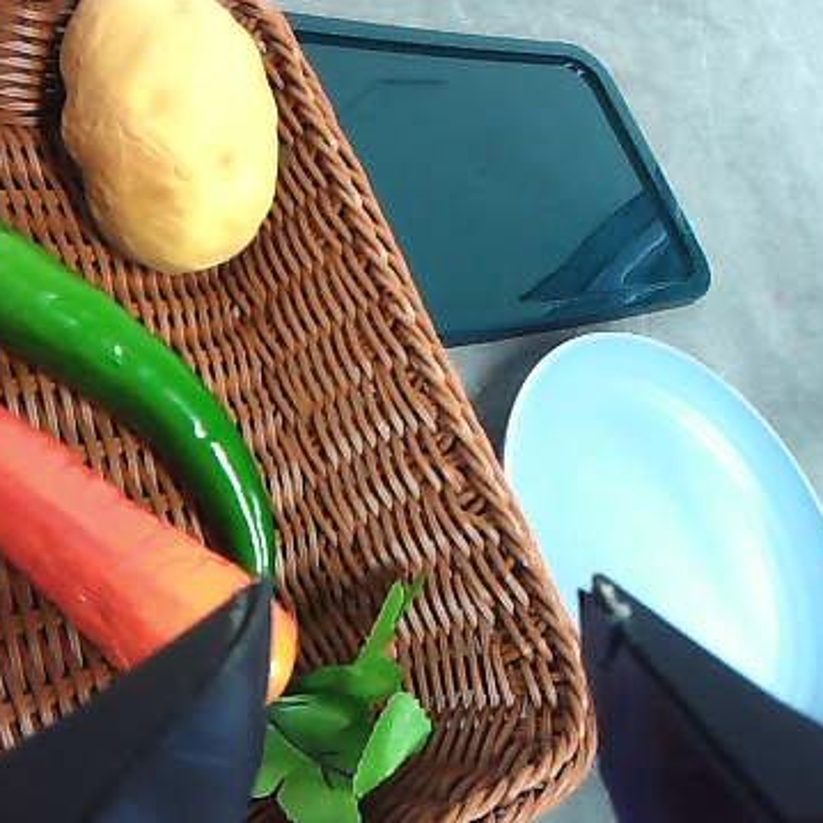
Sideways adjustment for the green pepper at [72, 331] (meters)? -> left: 0.10
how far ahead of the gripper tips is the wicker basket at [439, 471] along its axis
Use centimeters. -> 18
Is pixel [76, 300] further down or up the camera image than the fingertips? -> up
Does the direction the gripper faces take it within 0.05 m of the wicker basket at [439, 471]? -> no
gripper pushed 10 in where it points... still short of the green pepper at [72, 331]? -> no
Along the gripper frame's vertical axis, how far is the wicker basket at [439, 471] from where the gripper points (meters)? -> down: 0.06
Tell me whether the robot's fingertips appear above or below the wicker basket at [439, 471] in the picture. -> below
